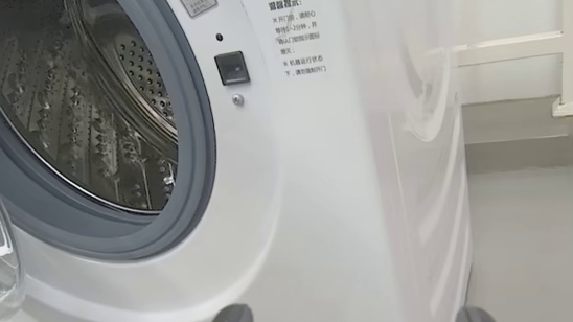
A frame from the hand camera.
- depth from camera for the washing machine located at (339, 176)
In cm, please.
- Looks like 38.5 cm.
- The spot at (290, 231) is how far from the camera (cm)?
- Roughly 42.3 cm.
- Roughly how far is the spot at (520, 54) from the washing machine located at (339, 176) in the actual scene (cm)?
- Looks like 98.2 cm.
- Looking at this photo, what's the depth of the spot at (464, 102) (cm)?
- The spot at (464, 102) sits about 134.9 cm away.
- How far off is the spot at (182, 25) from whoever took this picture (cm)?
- The spot at (182, 25) sits about 40.8 cm away.
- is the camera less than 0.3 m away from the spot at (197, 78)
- no
